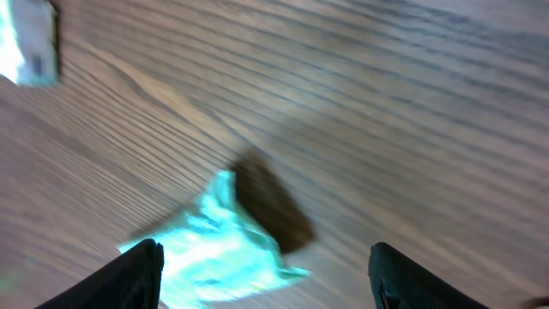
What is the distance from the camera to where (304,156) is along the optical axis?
6.36 inches

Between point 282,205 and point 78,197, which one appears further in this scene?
point 78,197

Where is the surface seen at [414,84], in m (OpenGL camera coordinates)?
(0.070, 0.034, -0.135)

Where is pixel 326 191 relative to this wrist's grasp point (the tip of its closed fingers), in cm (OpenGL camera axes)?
(3.2, 1.2, -6.9)

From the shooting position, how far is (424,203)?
15.1 cm

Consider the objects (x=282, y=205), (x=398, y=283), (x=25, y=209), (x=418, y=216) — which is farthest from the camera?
(x=25, y=209)

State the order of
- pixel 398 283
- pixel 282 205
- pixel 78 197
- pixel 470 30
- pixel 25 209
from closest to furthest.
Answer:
pixel 398 283, pixel 470 30, pixel 282 205, pixel 78 197, pixel 25 209

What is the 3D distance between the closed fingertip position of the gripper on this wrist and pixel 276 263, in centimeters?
8.7

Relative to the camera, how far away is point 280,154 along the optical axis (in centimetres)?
16.5

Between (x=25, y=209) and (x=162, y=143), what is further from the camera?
(x=25, y=209)

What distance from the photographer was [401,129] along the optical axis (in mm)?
143

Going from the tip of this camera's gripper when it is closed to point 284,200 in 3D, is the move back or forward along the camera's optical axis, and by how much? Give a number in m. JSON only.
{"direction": "forward", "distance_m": 0.079}

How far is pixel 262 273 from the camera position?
0.175 metres

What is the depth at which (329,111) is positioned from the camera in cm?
15.0

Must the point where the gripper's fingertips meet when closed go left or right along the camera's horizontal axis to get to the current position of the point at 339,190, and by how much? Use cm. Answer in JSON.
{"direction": "right", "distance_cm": 3.9}

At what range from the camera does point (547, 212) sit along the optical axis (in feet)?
0.446

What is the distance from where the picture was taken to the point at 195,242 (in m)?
0.178

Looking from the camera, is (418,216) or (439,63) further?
(418,216)

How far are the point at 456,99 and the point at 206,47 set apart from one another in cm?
13.3

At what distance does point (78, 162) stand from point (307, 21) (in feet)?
0.644

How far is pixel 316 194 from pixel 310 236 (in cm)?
3.0

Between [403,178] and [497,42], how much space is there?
7.5 cm

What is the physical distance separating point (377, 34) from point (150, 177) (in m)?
0.168

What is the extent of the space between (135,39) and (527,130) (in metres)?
0.215

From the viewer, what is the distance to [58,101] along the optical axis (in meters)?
0.200

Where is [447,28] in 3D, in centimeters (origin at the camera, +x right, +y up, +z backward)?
(8.0, 5.7, -12.5)

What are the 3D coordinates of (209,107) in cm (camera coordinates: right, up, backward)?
(-3.8, 2.8, -16.9)
